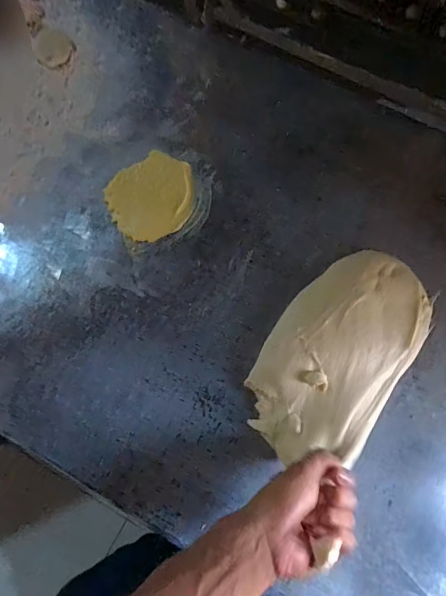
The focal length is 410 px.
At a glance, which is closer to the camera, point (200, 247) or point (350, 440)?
point (350, 440)

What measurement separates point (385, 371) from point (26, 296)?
42.7 centimetres

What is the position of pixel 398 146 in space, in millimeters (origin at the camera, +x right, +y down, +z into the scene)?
(250, -215, 582)

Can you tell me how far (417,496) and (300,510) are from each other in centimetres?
17.9

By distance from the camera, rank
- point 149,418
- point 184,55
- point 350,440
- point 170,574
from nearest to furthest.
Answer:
point 170,574 < point 350,440 < point 149,418 < point 184,55

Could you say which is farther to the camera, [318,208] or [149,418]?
[318,208]

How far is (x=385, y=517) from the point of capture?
43.3cm

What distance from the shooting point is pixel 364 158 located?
0.579 m

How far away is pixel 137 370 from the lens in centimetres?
46.6

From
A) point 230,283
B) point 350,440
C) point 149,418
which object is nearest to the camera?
point 350,440

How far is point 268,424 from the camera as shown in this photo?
0.444 meters

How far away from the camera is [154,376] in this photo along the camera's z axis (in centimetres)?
46.7

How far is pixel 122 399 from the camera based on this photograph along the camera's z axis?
45.6 centimetres

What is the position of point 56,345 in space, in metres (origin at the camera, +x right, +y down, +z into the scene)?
(-0.193, 0.054, 0.472)

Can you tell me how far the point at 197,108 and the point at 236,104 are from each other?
2.27 inches

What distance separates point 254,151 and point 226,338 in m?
0.270

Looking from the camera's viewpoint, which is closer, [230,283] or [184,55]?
[230,283]

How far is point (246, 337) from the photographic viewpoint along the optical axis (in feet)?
1.595

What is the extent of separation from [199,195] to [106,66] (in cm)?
27.1

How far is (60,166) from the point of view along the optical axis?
0.561m

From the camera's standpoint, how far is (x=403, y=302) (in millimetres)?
480

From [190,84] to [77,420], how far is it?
490 millimetres

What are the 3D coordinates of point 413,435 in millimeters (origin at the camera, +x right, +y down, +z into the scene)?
(213, 153, 456)
